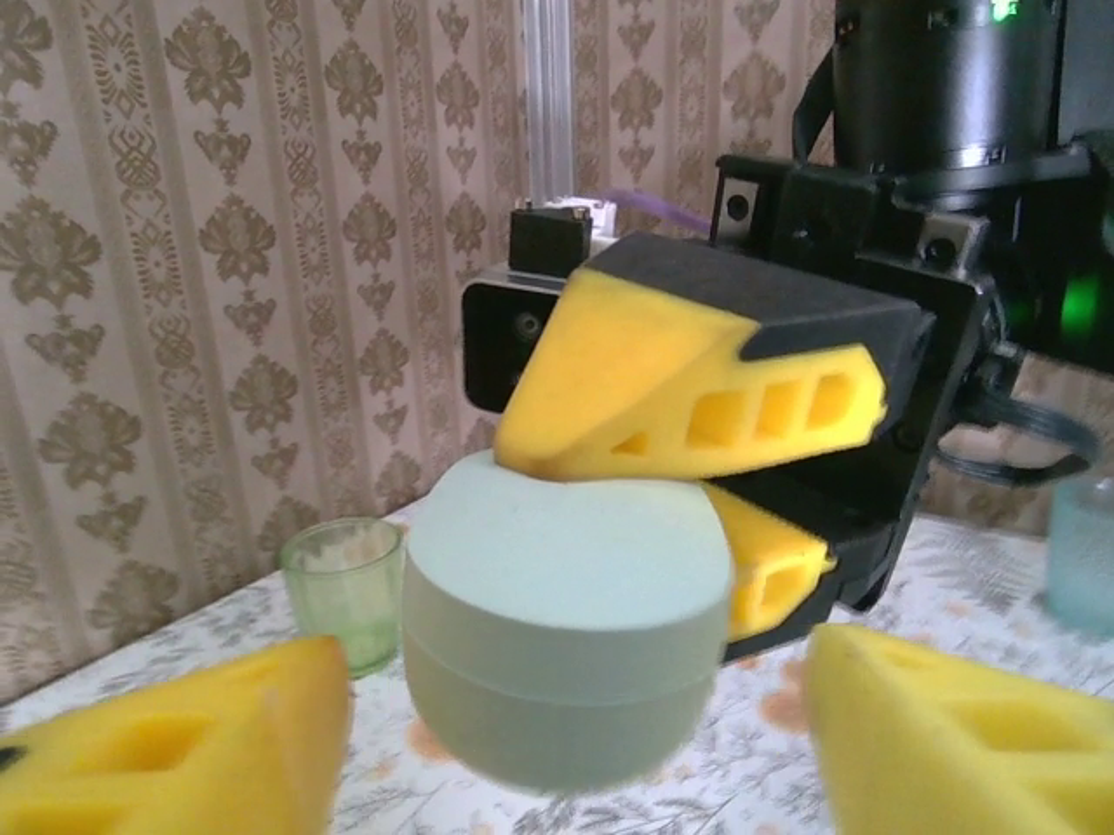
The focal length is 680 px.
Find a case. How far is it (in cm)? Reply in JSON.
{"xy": [566, 616], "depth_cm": 7.7}
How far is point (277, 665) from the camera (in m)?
0.078
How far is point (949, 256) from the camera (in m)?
0.130
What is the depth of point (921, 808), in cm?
6.3
